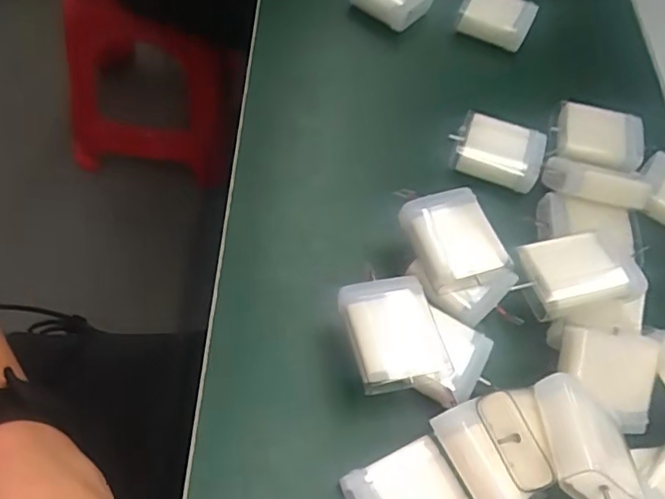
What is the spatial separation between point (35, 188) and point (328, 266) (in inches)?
63.43

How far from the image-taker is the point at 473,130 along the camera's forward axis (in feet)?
1.255

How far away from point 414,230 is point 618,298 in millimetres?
107

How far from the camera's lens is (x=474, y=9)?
0.428 meters

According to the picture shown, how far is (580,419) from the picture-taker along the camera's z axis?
0.275 meters

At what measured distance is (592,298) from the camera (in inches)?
12.33

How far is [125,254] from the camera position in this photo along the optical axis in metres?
1.439

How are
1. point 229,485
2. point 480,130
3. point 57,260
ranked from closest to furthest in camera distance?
point 229,485 → point 480,130 → point 57,260

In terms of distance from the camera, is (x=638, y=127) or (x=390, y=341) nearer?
(x=390, y=341)

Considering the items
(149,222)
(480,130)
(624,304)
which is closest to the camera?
(624,304)

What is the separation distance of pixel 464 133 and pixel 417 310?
15.0 centimetres

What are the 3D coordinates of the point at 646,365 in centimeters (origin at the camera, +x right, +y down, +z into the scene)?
(14.9, 5.6, 30.3)

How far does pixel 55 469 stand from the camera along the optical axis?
0.230 metres

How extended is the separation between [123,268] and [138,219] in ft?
0.564

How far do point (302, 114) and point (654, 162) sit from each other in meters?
0.226

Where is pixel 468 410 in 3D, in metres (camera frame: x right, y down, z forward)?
(0.059, 0.072, 0.268)

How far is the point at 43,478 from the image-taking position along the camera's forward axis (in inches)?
8.73

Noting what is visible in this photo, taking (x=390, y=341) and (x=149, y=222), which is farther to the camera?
(x=149, y=222)

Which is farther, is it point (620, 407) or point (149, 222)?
point (149, 222)

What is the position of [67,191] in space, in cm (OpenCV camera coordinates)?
(-74.2, -16.3, 152.5)

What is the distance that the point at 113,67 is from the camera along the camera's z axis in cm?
115.2

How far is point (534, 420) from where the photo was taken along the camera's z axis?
0.910 feet

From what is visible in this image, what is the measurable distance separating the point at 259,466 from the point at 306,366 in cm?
5.8
